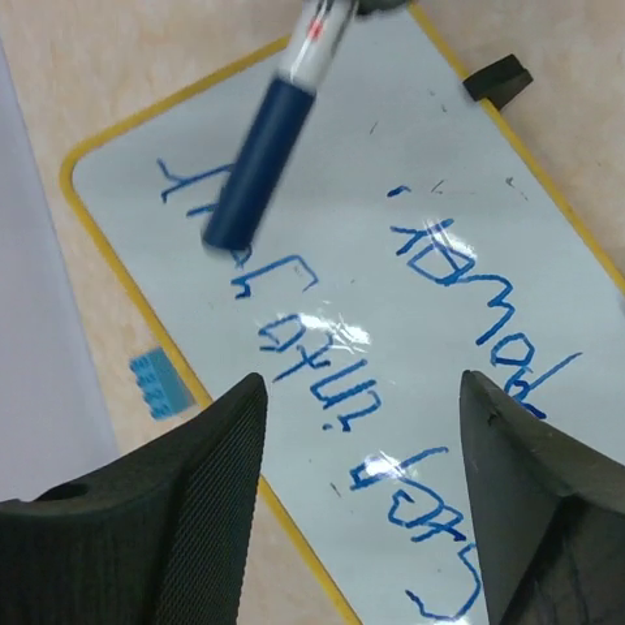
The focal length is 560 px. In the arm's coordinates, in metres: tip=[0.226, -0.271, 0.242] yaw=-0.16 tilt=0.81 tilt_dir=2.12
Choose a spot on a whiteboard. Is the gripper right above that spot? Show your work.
Whiteboard: pixel (362, 280)
Where the gripper would land: (556, 270)
Error right in the picture ≈ -0.075 m
Error up in the picture ≈ -0.002 m
Picture right, in the arm's axes = (cos(yaw), sin(yaw)) = (cos(-0.16), sin(-0.16)) = (0.987, -0.159)
Picture up, in the arm's axes = (-sin(yaw), cos(yaw)) = (0.159, 0.987)
Move = error right * picture right + error up * picture up = -0.075 * (0.987, -0.159) + (-0.002) * (0.159, 0.987) = (-0.074, 0.010) m
Goal = tip + move = (0.226, -0.271) + (-0.074, 0.010) = (0.152, -0.261) m
Distance to move = sqrt((-0.074)^2 + 0.010^2) = 0.075 m
Lined up (within 0.02 m)? 0.075 >= 0.02, so no
